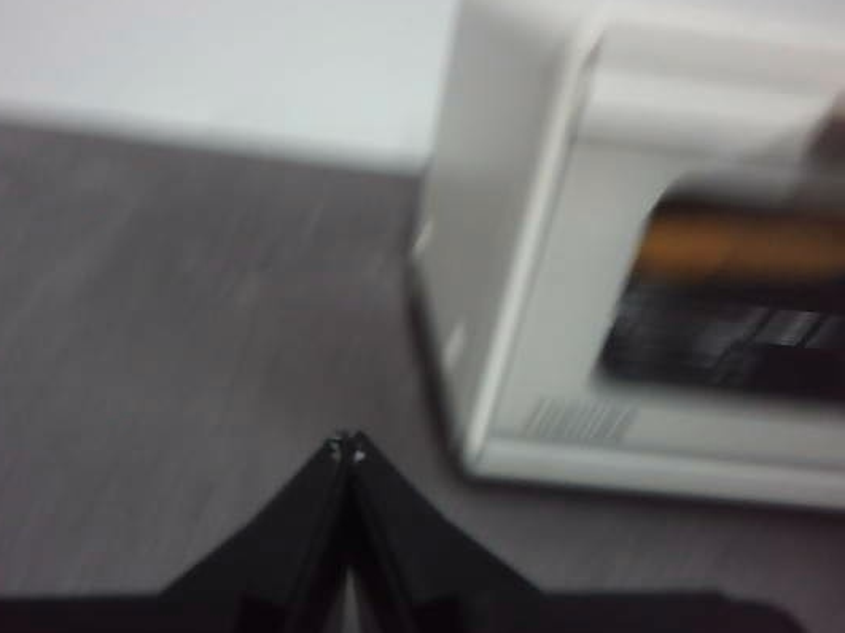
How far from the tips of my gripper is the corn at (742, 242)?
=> About 17.8 centimeters.
